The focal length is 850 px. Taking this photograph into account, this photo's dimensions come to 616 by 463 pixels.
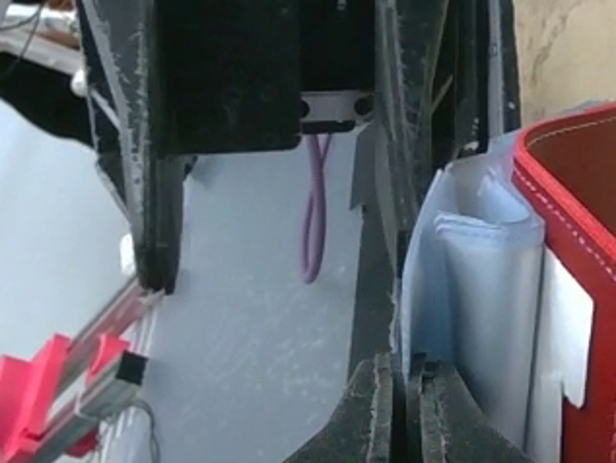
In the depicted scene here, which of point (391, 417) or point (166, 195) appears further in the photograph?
point (166, 195)

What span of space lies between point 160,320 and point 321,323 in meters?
0.40

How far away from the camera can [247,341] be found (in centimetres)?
65.4

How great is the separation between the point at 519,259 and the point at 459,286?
0.01m

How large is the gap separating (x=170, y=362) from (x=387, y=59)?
2.092 feet

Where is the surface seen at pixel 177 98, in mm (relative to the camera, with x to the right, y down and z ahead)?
(-36, -38, 246)

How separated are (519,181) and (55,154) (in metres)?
3.15

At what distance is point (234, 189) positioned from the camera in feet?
2.75

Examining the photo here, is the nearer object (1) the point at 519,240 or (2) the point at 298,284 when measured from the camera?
(1) the point at 519,240

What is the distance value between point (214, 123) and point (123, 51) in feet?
0.17

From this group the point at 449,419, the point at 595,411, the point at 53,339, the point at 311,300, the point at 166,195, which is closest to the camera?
the point at 449,419

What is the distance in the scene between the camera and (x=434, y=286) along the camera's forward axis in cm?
14.2

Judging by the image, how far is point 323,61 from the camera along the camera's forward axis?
9.84 inches

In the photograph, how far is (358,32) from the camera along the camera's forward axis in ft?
0.81

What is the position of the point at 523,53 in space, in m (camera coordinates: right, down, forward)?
(0.121, -0.099, 0.457)

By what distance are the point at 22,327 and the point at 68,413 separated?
2101mm

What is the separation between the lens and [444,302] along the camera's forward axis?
0.465ft

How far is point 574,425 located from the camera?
129mm

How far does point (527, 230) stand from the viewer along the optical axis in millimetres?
137

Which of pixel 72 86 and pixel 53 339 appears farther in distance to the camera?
pixel 72 86

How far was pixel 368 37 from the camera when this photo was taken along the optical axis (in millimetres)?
248

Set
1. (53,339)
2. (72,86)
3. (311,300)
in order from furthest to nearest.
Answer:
(72,86) → (53,339) → (311,300)

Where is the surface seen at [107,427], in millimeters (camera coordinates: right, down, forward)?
(-202, 200, 914)
